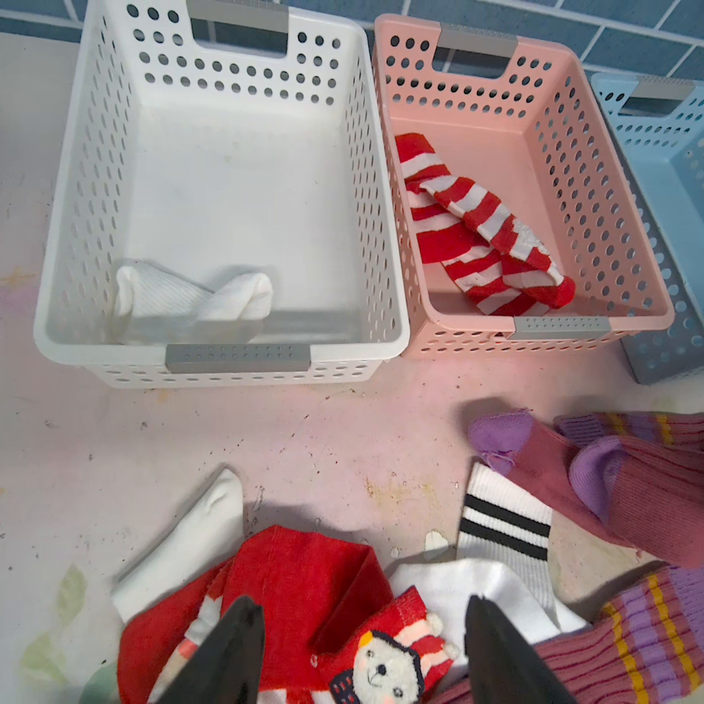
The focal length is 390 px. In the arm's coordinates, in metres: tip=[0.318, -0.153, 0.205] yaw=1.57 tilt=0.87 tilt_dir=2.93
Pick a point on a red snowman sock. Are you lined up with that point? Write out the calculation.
Red snowman sock: pixel (302, 567)
Spot straight below the gripper: (304, 565)
Offset right in the picture ≈ -0.001 m
Offset up in the picture ≈ 0.000 m
Picture right, in the arm's axes = (cos(yaw), sin(yaw)) = (cos(1.57), sin(1.57)) = (0.001, 1.000)
Picture up, in the arm's axes = (-sin(yaw), cos(yaw)) = (-1.000, 0.001)
Move = offset right · picture right + offset up · picture up = -0.001 · (0.001, 1.000) + 0.000 · (-1.000, 0.001) = (0.000, -0.001) m
Target = tip + move = (0.318, -0.153) + (0.000, -0.001) = (0.318, -0.154) m
Distance to move = √(0.000² + (-0.001)²) = 0.001 m
Lined up (within 0.02 m)? 0.001 < 0.02, so yes
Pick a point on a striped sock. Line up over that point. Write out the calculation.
Striped sock: pixel (474, 225)
Spot straight below the gripper: (304, 565)
Offset right in the picture ≈ 0.126 m
Offset up in the picture ≈ 0.243 m
Picture right, in the arm's axes = (cos(yaw), sin(yaw)) = (cos(1.57), sin(1.57)) = (0.001, 1.000)
Picture up, in the arm's axes = (-sin(yaw), cos(yaw)) = (-1.000, 0.001)
Move = offset right · picture right + offset up · picture up = 0.126 · (0.001, 1.000) + 0.243 · (-1.000, 0.001) = (-0.243, 0.126) m
Target = tip + move = (0.318, -0.153) + (-0.243, 0.126) = (0.075, -0.027) m
Distance to move = √((-0.243)² + 0.126²) = 0.274 m
Lined up before moving (within 0.02 m)? 0.274 ≥ 0.02, so no
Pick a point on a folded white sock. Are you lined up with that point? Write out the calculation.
Folded white sock: pixel (186, 298)
Spot straight below the gripper: (304, 565)
Offset right in the picture ≈ -0.096 m
Offset up in the picture ≈ 0.175 m
Picture right, in the arm's axes = (cos(yaw), sin(yaw)) = (cos(1.57), sin(1.57)) = (0.001, 1.000)
Picture up, in the arm's axes = (-sin(yaw), cos(yaw)) = (-1.000, 0.001)
Move = offset right · picture right + offset up · picture up = -0.096 · (0.001, 1.000) + 0.175 · (-1.000, 0.001) = (-0.175, -0.096) m
Target = tip + move = (0.318, -0.153) + (-0.175, -0.096) = (0.143, -0.249) m
Distance to move = √((-0.175)² + (-0.096)²) = 0.200 m
Lined up (within 0.02 m)? 0.200 ≥ 0.02, so no
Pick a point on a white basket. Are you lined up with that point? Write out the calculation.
White basket: pixel (59, 243)
Spot straight below the gripper: (304, 565)
Offset right in the picture ≈ -0.152 m
Offset up in the picture ≈ 0.164 m
Picture right, in the arm's axes = (cos(yaw), sin(yaw)) = (cos(1.57), sin(1.57)) = (0.001, 1.000)
Picture up, in the arm's axes = (-sin(yaw), cos(yaw)) = (-1.000, 0.001)
Move = offset right · picture right + offset up · picture up = -0.152 · (0.001, 1.000) + 0.164 · (-1.000, 0.001) = (-0.164, -0.152) m
Target = tip + move = (0.318, -0.153) + (-0.164, -0.152) = (0.154, -0.305) m
Distance to move = √((-0.164)² + (-0.152)²) = 0.224 m
Lined up (within 0.02 m)? 0.224 ≥ 0.02, so no
